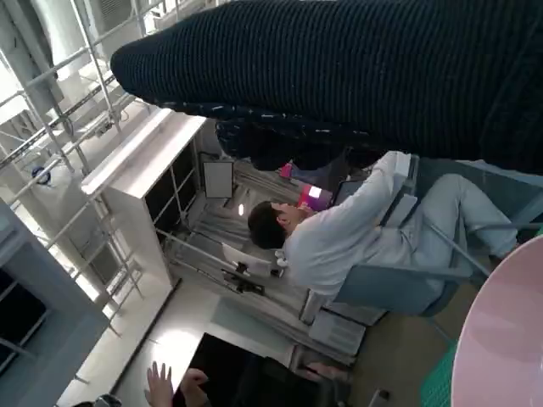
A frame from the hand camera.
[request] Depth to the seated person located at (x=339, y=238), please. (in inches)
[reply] 51.4 inches.
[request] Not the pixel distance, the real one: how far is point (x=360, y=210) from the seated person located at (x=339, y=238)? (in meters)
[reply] 0.133 meters.
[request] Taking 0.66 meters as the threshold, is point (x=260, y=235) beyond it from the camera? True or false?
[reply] True.
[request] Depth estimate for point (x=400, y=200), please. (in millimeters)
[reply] 1409 millimeters.
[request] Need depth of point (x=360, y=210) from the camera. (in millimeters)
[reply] 1271 millimeters.
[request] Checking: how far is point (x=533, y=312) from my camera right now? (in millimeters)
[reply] 319 millimeters.
